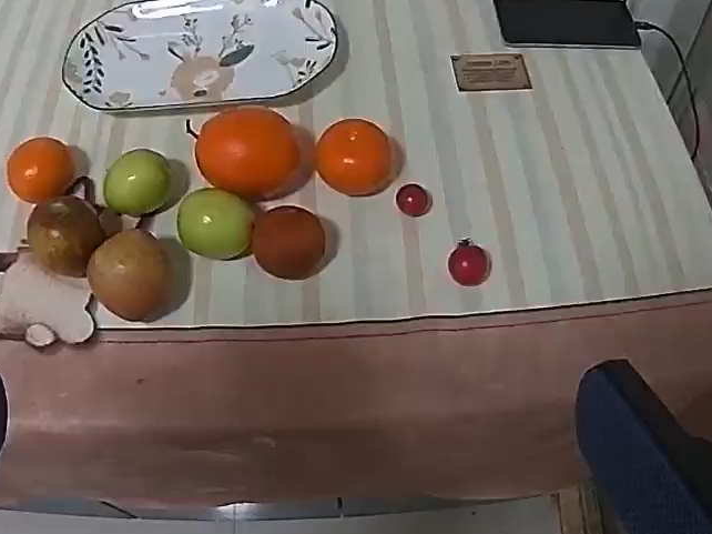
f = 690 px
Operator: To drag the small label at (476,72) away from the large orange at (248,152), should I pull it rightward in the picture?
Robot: yes
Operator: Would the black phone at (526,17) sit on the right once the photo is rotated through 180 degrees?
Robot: no
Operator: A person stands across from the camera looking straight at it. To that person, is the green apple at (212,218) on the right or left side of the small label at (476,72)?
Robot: right
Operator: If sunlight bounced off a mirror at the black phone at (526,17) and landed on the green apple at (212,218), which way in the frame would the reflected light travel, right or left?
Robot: left
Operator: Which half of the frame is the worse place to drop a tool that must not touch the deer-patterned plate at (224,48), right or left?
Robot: left
